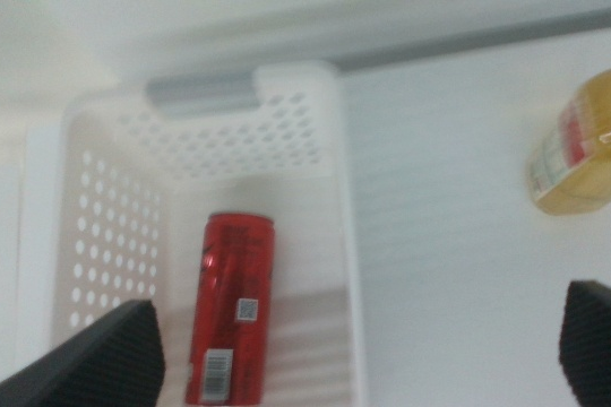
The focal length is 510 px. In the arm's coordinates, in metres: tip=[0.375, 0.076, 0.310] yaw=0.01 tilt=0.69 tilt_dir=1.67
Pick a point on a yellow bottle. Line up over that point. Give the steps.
Yellow bottle: pixel (610, 143)
Going straight down, the gripper lands at: (381, 352)
Offset right in the picture ≈ 0.146 m
Offset up in the picture ≈ 0.113 m
Picture right, in the arm's axes = (cos(yaw), sin(yaw)) = (cos(0.01), sin(0.01)) = (1.000, 0.010)
Picture up, in the arm's axes = (-sin(yaw), cos(yaw)) = (-0.010, 1.000)
Move = offset right × picture right + offset up × picture up = 0.146 × (1.000, 0.010) + 0.113 × (-0.010, 1.000) = (0.145, 0.114) m
Goal = tip + move = (0.375, 0.076) + (0.145, 0.114) = (0.520, 0.190) m
Distance to move = √(0.145² + 0.114²) = 0.184 m
Lined up before moving (within 0.02 m)? 0.184 ≥ 0.02, so no
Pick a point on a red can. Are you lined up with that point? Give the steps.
Red can: pixel (231, 308)
Going straight down, the gripper lands at: (381, 352)
Offset right in the picture ≈ -0.103 m
Offset up in the picture ≈ 0.034 m
Picture right, in the arm's axes = (cos(yaw), sin(yaw)) = (cos(0.01), sin(0.01)) = (1.000, 0.010)
Picture up, in the arm's axes = (-sin(yaw), cos(yaw)) = (-0.010, 1.000)
Move = offset right × picture right + offset up × picture up = -0.103 × (1.000, 0.010) + 0.034 × (-0.010, 1.000) = (-0.103, 0.033) m
Goal = tip + move = (0.375, 0.076) + (-0.103, 0.033) = (0.272, 0.109) m
Distance to move = √((-0.103)² + 0.033²) = 0.108 m
Lined up (within 0.02 m)? 0.108 ≥ 0.02, so no
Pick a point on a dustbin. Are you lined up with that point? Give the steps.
Dustbin: pixel (239, 143)
Going straight down, the gripper lands at: (381, 352)
Offset right in the picture ≈ -0.098 m
Offset up in the picture ≈ 0.159 m
Picture right, in the arm's axes = (cos(yaw), sin(yaw)) = (cos(0.01), sin(0.01)) = (1.000, 0.010)
Picture up, in the arm's axes = (-sin(yaw), cos(yaw)) = (-0.010, 1.000)
Move = offset right × picture right + offset up × picture up = -0.098 × (1.000, 0.010) + 0.159 × (-0.010, 1.000) = (-0.100, 0.158) m
Goal = tip + move = (0.375, 0.076) + (-0.100, 0.158) = (0.275, 0.234) m
Distance to move = √((-0.100)² + 0.158²) = 0.187 m
Lined up (within 0.02 m)? 0.187 ≥ 0.02, so no
